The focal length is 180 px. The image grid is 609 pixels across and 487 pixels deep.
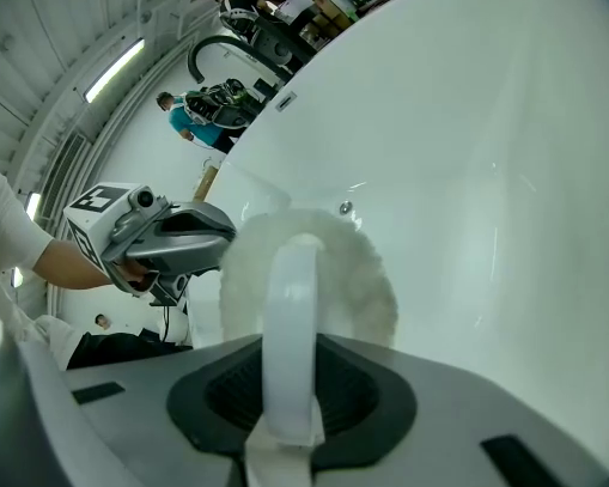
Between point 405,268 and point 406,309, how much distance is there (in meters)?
0.113

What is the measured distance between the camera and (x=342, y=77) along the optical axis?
363 millimetres

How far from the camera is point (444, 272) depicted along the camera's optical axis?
39.4 cm

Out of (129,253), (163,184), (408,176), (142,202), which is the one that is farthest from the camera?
(163,184)

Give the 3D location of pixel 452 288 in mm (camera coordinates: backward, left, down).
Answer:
(-366, -362, 110)

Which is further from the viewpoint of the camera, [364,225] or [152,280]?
[364,225]

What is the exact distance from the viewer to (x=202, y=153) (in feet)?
9.316

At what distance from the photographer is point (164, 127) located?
7.829ft

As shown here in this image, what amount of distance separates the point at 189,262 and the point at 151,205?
0.093 m

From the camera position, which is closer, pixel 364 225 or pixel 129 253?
pixel 129 253

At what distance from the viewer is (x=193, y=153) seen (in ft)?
9.021

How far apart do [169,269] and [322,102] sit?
22.75 inches

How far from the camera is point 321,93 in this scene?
1.428 feet

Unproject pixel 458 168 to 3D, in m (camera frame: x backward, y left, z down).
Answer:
(-0.406, -0.439, -0.214)

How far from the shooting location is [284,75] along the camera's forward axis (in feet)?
1.457

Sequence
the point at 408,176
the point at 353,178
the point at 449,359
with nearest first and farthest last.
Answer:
the point at 449,359 → the point at 408,176 → the point at 353,178

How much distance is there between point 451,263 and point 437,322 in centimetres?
15.0

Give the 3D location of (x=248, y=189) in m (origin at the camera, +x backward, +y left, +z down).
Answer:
(-1.099, 0.358, -0.345)

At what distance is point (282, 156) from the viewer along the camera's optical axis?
797 mm

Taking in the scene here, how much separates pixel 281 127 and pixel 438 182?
0.584 m

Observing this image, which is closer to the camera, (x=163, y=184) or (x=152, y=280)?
(x=152, y=280)

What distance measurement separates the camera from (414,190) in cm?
52.7

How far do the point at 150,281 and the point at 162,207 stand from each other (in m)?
0.084
